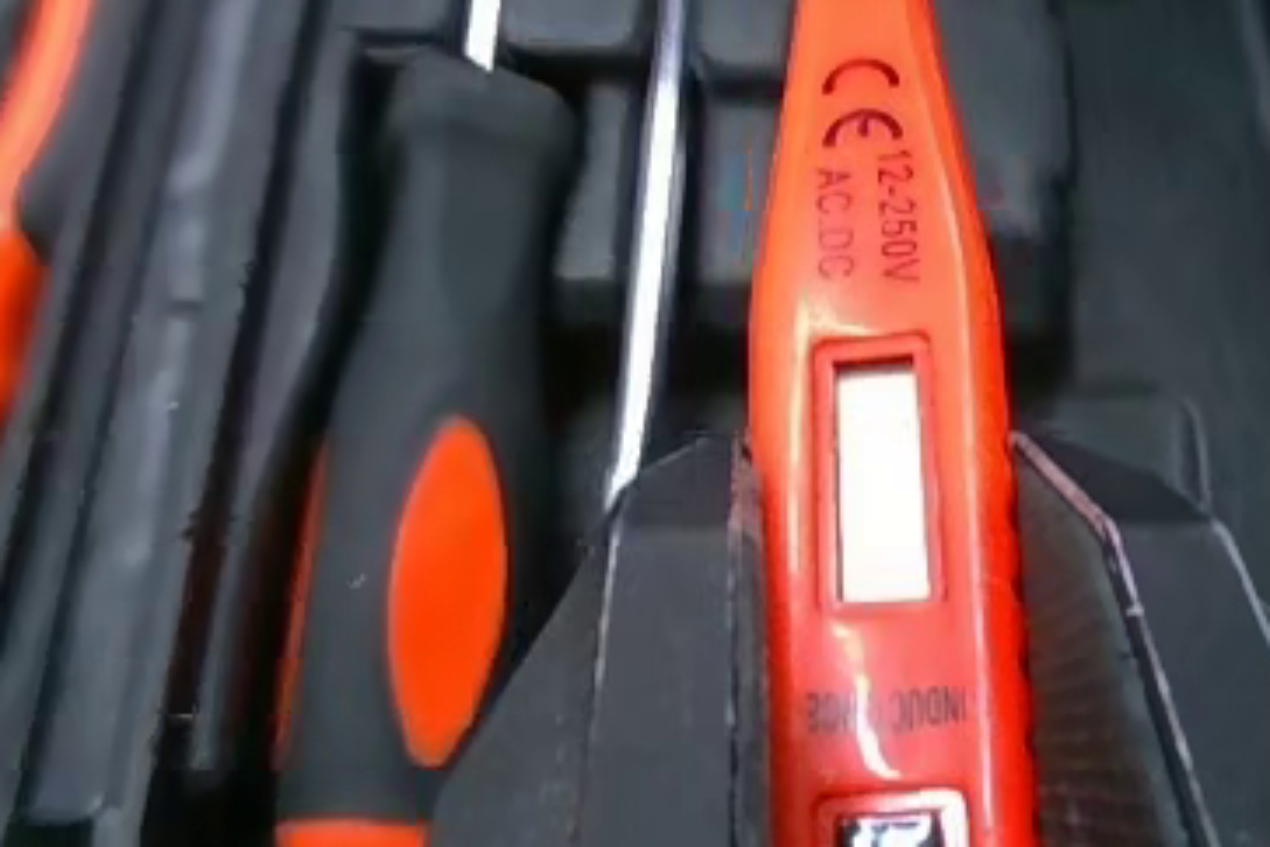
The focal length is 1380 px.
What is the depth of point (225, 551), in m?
0.129
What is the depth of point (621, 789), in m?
0.062
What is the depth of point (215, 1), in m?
0.155
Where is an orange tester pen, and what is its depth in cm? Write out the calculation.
Pixel: (872, 211)
Edges: (755, 478), (1014, 470)
Size in pixels = √((1014 - 755)² + (478 - 470)²) = 259 px
Actual size ≈ 1.7 cm
Depth = focal length × actual size / size in pixels = 1380 × 1.7 / 259 = 9.1 cm
